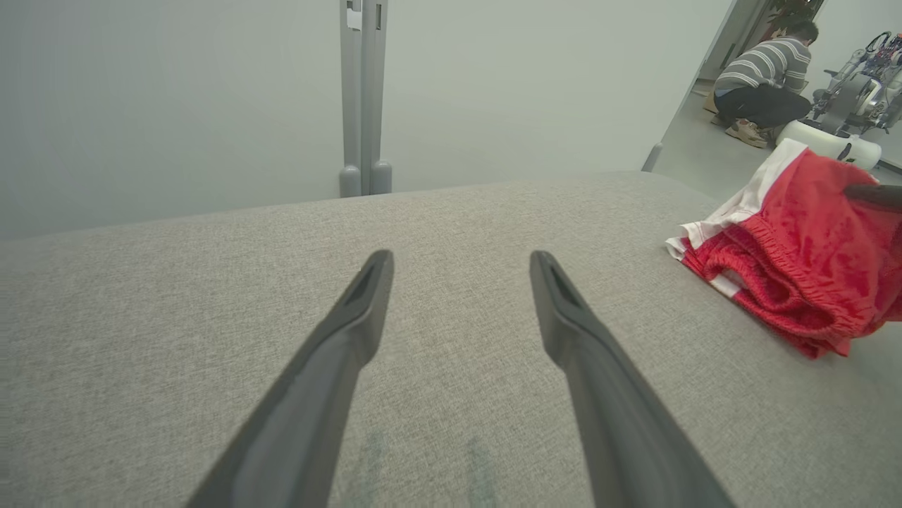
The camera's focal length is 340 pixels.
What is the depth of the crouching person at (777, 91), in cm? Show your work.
Actual span ~ 52.6 cm
Edges: (747, 51), (799, 119)
Span in pixels = sqrt((799 - 747)**2 + (119 - 51)**2) = 86 px
Distance from the camera = focal length * actual span / span in pixels = 340 * 52.6 / 86 = 208.0 cm
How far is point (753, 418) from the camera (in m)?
0.194
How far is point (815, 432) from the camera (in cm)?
19.6
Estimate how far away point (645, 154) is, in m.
1.046
